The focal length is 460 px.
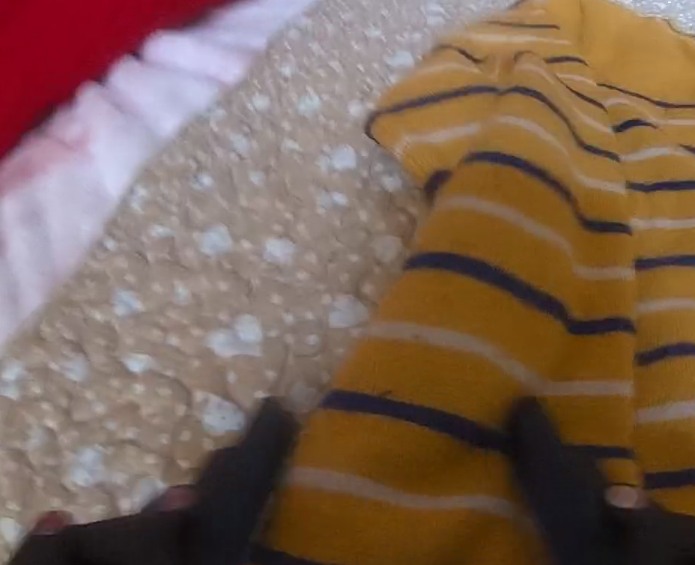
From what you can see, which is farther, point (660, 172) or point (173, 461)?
point (660, 172)

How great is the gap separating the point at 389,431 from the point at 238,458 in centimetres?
3.3

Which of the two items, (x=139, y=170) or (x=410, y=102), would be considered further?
(x=139, y=170)

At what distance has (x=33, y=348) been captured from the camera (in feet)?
0.484

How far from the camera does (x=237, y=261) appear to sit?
165 mm

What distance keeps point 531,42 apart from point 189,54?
0.226 m

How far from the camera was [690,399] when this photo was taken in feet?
0.324

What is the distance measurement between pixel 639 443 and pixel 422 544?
0.215 ft

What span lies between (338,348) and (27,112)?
0.310 meters

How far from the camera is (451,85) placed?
0.592ft

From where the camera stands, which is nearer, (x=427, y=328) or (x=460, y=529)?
(x=460, y=529)

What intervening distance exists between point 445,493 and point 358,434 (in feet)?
0.076

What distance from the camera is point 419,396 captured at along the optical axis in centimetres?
10.1

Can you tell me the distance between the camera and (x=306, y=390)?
13.0cm

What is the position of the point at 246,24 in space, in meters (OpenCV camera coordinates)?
(-0.086, -0.205, 0.322)

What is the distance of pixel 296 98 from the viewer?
8.94 inches

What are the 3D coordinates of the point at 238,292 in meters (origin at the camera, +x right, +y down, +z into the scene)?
(-0.037, 0.003, 0.155)

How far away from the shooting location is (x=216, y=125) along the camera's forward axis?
22.1 cm

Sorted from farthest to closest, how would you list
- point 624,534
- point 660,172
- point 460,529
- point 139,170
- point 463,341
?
point 139,170, point 660,172, point 463,341, point 460,529, point 624,534

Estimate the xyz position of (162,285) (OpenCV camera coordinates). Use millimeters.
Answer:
(-69, 1, 161)

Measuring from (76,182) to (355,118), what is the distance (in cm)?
16.4

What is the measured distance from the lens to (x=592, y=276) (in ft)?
0.422

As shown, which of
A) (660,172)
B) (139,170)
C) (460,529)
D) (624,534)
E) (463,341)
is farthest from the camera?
(139,170)
